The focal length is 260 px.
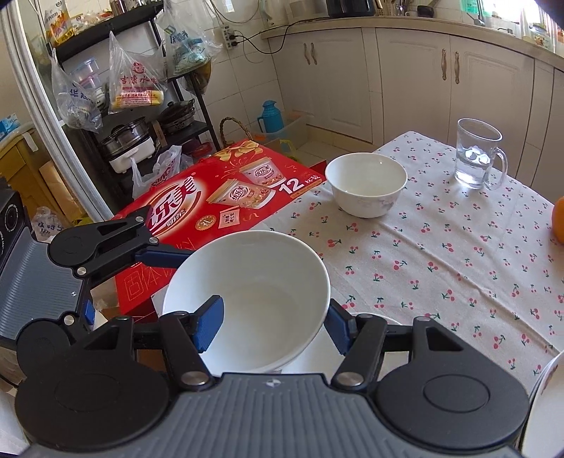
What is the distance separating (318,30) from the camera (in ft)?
3.535

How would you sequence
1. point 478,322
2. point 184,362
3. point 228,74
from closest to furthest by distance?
point 184,362 < point 478,322 < point 228,74

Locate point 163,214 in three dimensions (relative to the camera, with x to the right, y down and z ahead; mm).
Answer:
(-228, -59, 511)

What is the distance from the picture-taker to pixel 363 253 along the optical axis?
0.985 ft

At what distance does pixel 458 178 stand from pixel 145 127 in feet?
4.044

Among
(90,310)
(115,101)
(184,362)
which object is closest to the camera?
(184,362)

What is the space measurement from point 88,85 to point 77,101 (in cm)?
23.3

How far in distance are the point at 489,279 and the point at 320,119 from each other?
1.608 meters

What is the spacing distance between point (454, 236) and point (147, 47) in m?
1.621

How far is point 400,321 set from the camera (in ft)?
0.762

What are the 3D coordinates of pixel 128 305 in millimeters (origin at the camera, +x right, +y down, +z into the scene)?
(-224, 98, 353)

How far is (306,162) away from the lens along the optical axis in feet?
5.089

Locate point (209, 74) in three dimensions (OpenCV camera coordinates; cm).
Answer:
(-30.7, -80.2, 104.1)

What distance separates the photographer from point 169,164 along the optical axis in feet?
3.122

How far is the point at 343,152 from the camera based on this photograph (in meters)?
1.538

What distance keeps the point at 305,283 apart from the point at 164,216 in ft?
1.417

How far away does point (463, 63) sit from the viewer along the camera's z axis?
0.642m

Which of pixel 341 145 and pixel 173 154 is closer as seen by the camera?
pixel 173 154

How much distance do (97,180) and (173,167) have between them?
46.5cm

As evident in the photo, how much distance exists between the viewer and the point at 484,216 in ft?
0.949

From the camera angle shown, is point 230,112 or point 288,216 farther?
point 230,112

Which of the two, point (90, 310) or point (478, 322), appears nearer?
point (90, 310)

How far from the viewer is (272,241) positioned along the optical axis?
6.90 inches
